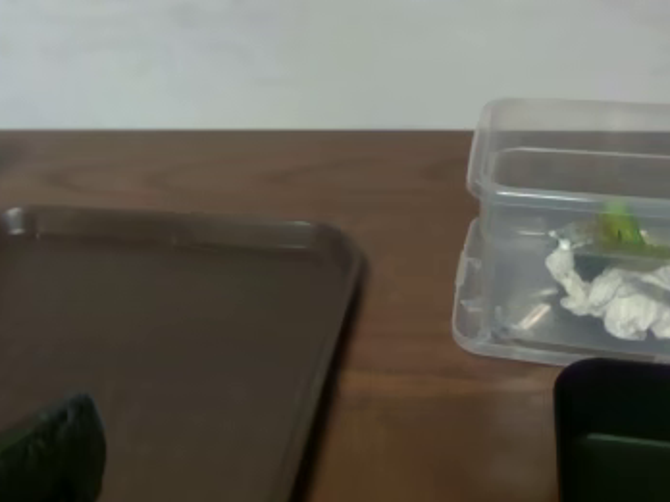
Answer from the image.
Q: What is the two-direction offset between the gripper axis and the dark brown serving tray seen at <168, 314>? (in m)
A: To line the gripper up with the dark brown serving tray seen at <168, 314> in its own frame, it should move 0.138 m to the left and 0.136 m down.
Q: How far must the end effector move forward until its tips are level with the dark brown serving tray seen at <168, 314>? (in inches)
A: Depth-wise, along the approach, the dark brown serving tray seen at <168, 314> lies in front of the fingers by 9.6 in.
